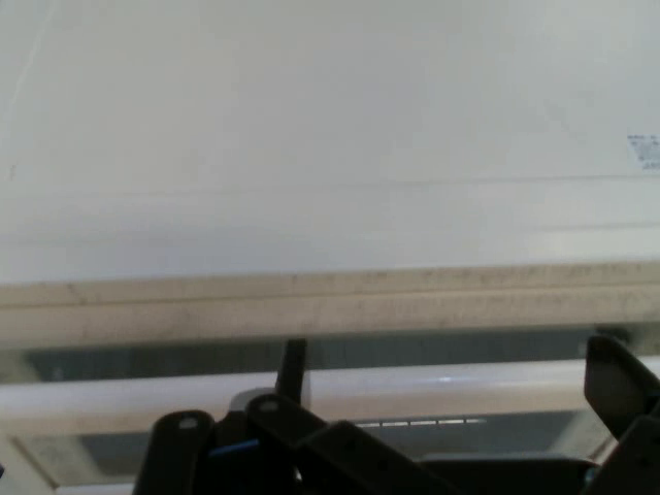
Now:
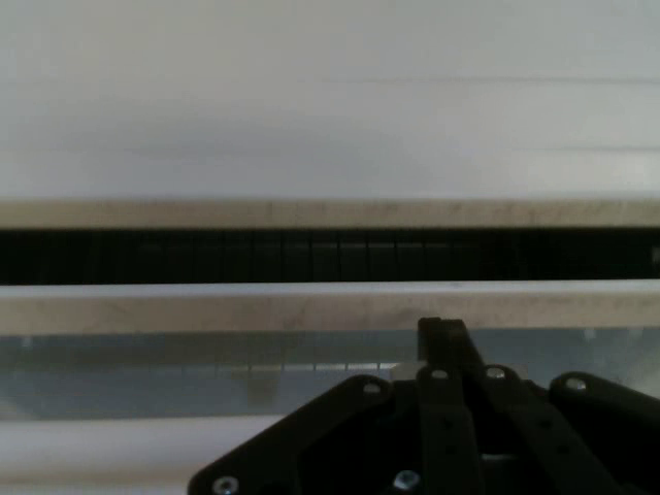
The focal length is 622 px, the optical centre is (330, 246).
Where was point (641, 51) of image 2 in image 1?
[562, 162]
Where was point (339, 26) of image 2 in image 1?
[338, 153]
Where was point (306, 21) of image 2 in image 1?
[314, 150]
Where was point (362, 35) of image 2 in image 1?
[355, 159]
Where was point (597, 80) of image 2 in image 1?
[529, 185]
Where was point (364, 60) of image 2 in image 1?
[357, 176]
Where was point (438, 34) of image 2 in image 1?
[411, 156]
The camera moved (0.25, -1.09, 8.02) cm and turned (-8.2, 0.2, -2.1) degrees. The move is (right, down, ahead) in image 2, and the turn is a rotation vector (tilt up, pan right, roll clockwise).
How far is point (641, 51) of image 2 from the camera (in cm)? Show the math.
Match in image 1: (562, 162)
Lens distortion: small
With the camera's turn undone = (562, 162) rotated by (8.2, -0.2, 2.1) degrees = (571, 78)
Parallax in x = 571 - 641 = -70 px
Pixels from centre = 571 - 330 = 241 px
Depth = (focal length * move right - pixels from centre * move ahead) / parallax = (622 * 0.25 - 241 * 8.02) / (-70) = (155.5 - 1932.82) / (-70) = -1777.32 / (-70) = 25.4 cm
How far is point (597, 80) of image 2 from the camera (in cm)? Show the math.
Match in image 1: (529, 185)
Lens distortion: small
With the camera's turn undone = (529, 185) rotated by (8.2, -0.2, 2.1) degrees = (535, 101)
Parallax in x = 535 - 597 = -62 px
Pixels from centre = 535 - 330 = 205 px
Depth = (focal length * move right - pixels from centre * move ahead) / parallax = (622 * 0.25 - 205 * 8.02) / (-62) = (155.5 - 1644.1) / (-62) = -1488.6 / (-62) = 24.0 cm
